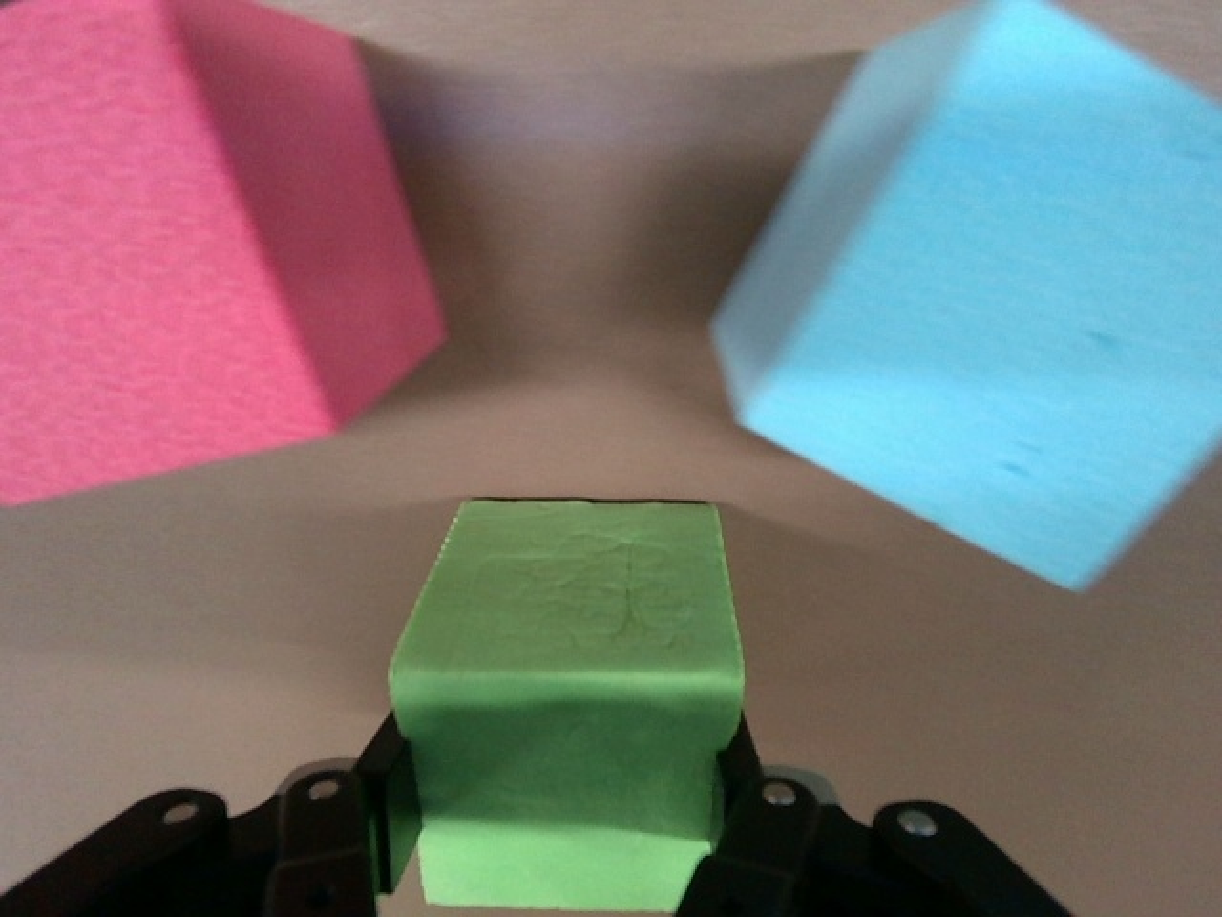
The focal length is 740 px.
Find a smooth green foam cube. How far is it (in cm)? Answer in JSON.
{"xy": [566, 669], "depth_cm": 12.4}
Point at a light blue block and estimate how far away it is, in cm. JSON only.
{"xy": [969, 316], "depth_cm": 9.4}
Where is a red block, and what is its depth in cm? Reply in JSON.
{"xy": [218, 291], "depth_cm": 9.9}
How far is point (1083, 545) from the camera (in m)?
0.11
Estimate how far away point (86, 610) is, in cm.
19.8
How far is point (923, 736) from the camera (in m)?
0.20
